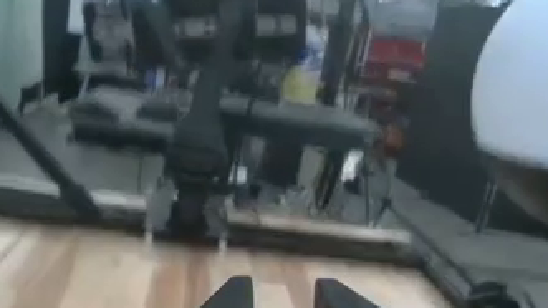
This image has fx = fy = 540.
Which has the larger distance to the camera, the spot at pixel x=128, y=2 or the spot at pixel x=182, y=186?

spot at pixel x=182, y=186

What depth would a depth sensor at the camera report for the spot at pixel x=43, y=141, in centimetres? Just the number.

74.4

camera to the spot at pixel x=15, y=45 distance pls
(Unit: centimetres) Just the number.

427.2

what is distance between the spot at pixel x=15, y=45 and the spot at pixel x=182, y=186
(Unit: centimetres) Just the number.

410.6

